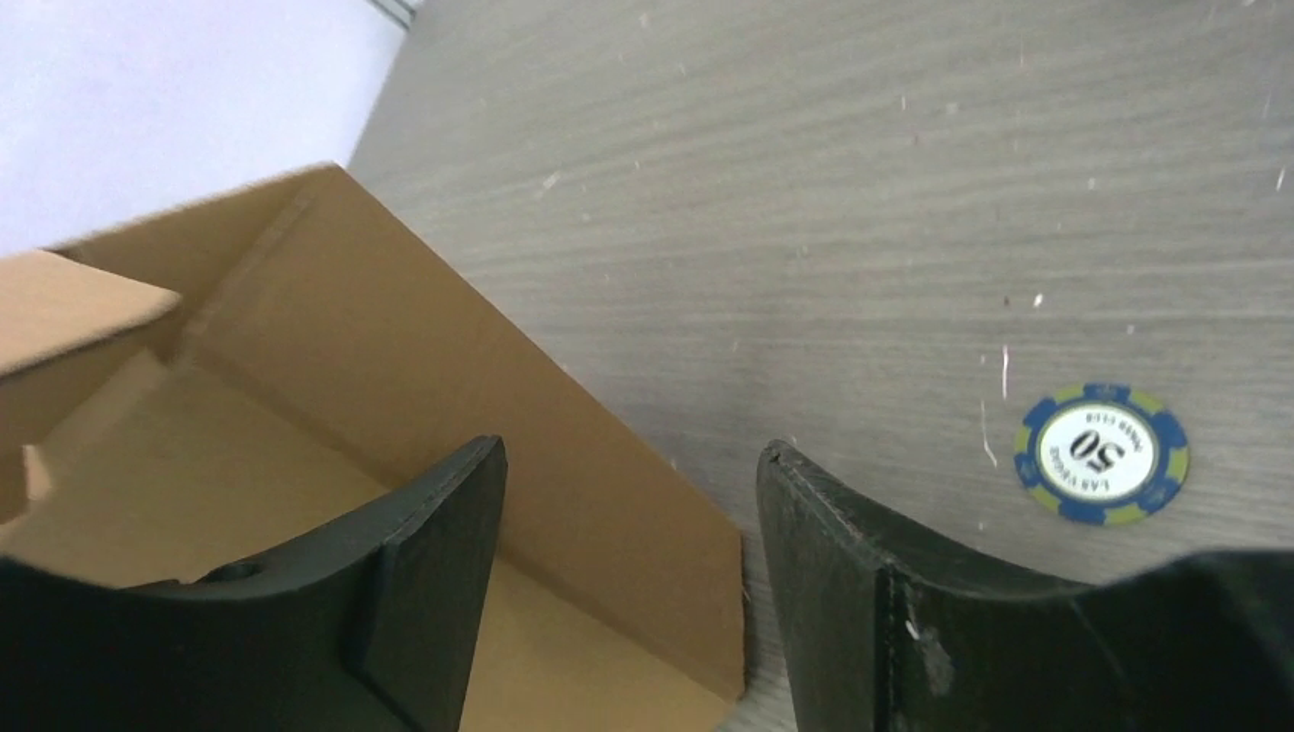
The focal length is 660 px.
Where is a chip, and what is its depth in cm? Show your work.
Position in the image: (1102, 453)
Endpoints: (1093, 524), (1110, 384)
Span in the image = √((1110 - 1093)² + (524 - 384)²) = 141 px
Actual span ≈ 3.9 cm
Distance from the camera = focal length × actual span / span in the image = 660 × 3.9 / 141 = 18.3 cm
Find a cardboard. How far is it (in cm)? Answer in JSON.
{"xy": [258, 357], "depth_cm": 11.5}
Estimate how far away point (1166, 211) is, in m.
0.19
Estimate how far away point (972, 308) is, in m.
0.22
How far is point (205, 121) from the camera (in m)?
0.72
